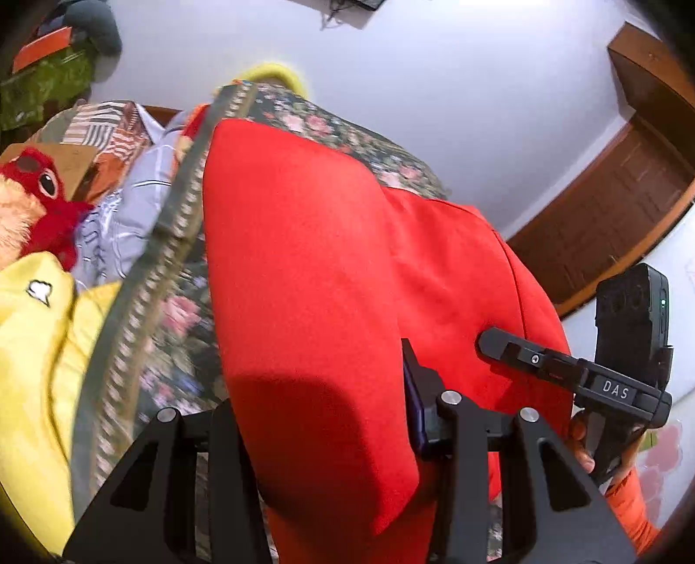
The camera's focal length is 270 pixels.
Operator: Can you tell me whether the surface at 146,241 or the surface at 275,326 is closer to the camera?
A) the surface at 146,241
B) the surface at 275,326
Robot: B
Operator: Who's closer to the camera, the surface at 336,91 or the surface at 499,169?
A) the surface at 499,169
B) the surface at 336,91
Robot: B
Operator: How far does the surface at 140,316 lie from the point of view of this shot?
A) 123 millimetres
B) 235 millimetres
C) 64 millimetres
Robot: B
Operator: What distance separates the surface at 499,169 from the surface at 383,129?
A) 343 millimetres
B) 550 millimetres
C) 882 millimetres
D) 214 millimetres
Robot: C
Operator: Guess how far the surface at 468,148 is from the lens.
A) 2772 millimetres
B) 661 millimetres
C) 1354 millimetres
D) 323 millimetres
Robot: C
Operator: Depth reading at the surface at 383,129?
A) 797 millimetres
B) 1226 millimetres
Robot: B
Operator: Let me check the distance from the surface at 146,241 to the surface at 468,148.
A) 3273 millimetres
B) 1642 millimetres
C) 6524 millimetres
Robot: B
Operator: How far is it from the surface at 140,316 over to the surface at 275,326?
A) 125 millimetres
B) 270 millimetres
Robot: B
